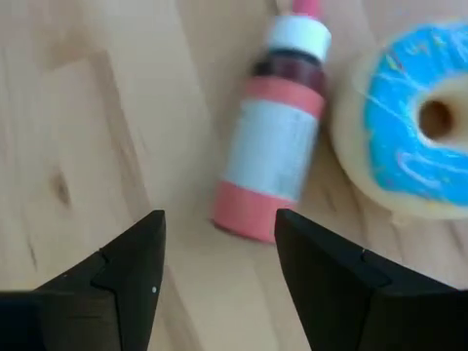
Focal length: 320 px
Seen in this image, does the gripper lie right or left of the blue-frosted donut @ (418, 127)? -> left
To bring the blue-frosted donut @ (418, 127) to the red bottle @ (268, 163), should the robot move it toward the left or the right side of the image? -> left
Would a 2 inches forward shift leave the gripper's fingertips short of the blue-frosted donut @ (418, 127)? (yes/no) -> No.
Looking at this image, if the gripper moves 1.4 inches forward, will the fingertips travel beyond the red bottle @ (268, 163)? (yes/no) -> Yes.
